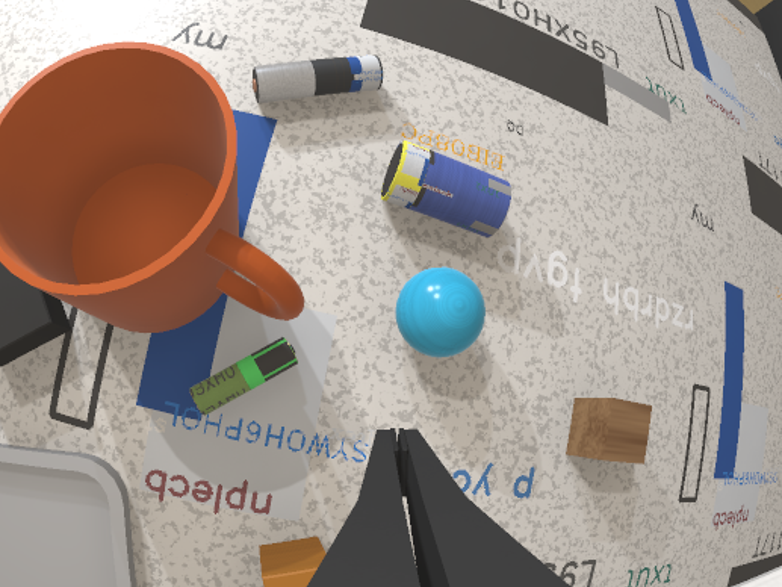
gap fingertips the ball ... 3 inches.
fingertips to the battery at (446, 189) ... 5 inches.
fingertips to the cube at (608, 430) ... 6 inches.
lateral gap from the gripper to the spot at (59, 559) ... Left 6 inches.
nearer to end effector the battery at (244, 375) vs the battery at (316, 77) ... The battery at (244, 375).
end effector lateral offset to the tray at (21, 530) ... Left 7 inches.
